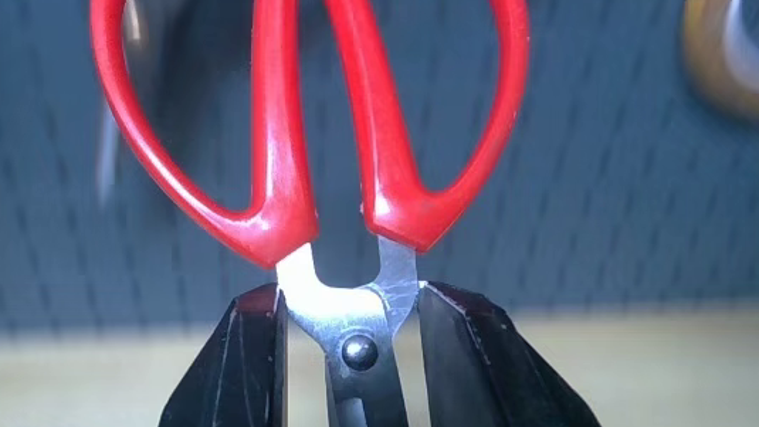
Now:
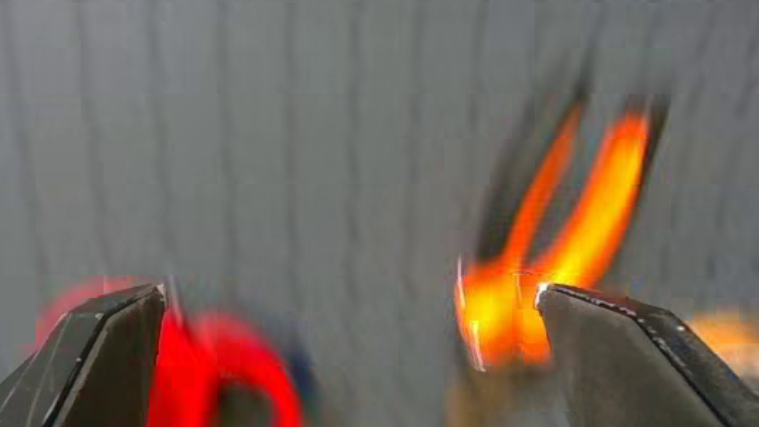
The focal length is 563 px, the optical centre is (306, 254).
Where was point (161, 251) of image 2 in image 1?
out of view
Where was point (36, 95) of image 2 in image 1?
out of view
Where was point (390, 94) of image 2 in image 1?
out of view
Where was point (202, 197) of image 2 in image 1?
out of view
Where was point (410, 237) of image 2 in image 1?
out of view
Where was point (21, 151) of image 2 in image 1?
out of view
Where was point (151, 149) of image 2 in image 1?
out of view
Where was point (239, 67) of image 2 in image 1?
out of view
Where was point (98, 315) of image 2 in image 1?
on the gripper
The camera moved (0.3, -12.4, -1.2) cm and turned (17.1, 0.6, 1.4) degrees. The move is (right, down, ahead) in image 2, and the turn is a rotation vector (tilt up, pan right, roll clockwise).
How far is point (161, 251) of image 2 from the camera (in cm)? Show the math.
Same point in image 1: out of view, so can't triangulate
Depth by eye ≈ 21.8 cm
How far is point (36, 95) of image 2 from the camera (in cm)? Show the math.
Same point in image 1: out of view, so can't triangulate
Depth by eye ≈ 19.8 cm
